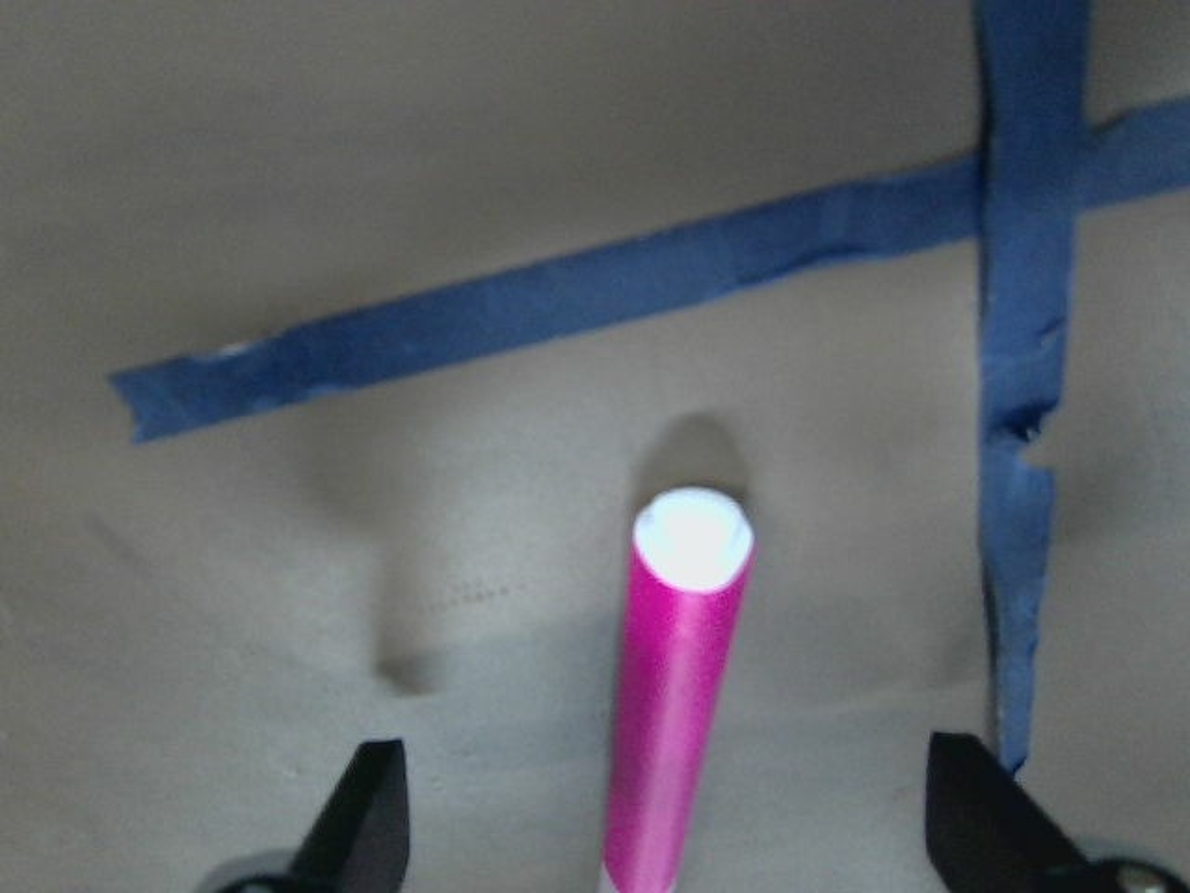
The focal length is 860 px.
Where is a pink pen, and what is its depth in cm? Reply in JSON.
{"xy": [692, 538], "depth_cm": 10.7}
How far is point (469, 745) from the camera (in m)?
0.15
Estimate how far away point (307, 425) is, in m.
0.10
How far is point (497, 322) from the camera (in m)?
0.10
